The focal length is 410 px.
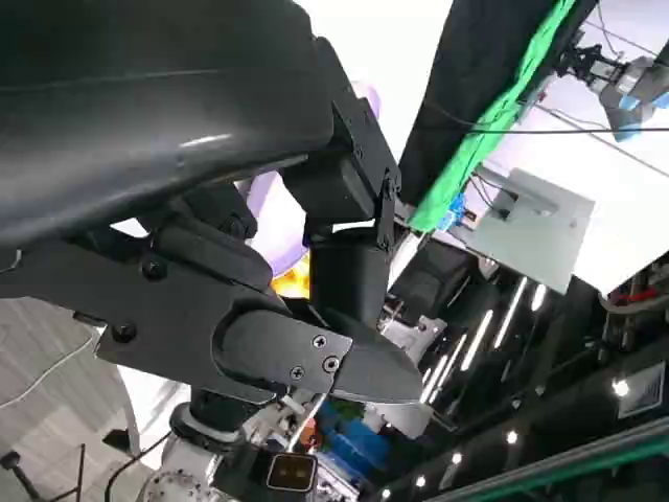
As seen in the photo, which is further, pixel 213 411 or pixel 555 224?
pixel 555 224

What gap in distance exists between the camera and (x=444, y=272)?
2.150 meters

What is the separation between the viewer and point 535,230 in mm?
1481

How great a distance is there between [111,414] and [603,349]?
3.796 metres

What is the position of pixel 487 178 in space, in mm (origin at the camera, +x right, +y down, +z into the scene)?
(559, -283, 1559)

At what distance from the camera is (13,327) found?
3.956ft

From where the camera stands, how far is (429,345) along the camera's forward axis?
566.0 centimetres

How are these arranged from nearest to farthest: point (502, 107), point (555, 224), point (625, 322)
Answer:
point (502, 107) < point (555, 224) < point (625, 322)

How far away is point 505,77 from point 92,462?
8.027 ft

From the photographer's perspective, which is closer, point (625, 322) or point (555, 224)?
point (555, 224)

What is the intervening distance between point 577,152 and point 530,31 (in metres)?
1.583

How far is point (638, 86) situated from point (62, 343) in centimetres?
192.2

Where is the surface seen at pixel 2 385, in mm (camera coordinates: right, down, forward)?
(-1065, 421, 1285)

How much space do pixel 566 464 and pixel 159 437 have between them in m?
3.296

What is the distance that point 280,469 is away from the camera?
1.446ft

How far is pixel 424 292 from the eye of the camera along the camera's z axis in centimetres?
222.1

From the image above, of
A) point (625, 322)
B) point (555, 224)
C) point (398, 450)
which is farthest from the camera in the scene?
point (398, 450)

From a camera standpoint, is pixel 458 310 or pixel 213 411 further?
pixel 458 310

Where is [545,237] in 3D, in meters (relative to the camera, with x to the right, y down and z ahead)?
(0.729, -0.053, 1.459)

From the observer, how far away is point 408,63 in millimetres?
502

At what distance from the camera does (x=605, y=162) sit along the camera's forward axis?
197.9 cm

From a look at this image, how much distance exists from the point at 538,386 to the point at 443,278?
8.626 feet

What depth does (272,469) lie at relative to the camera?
0.439 meters
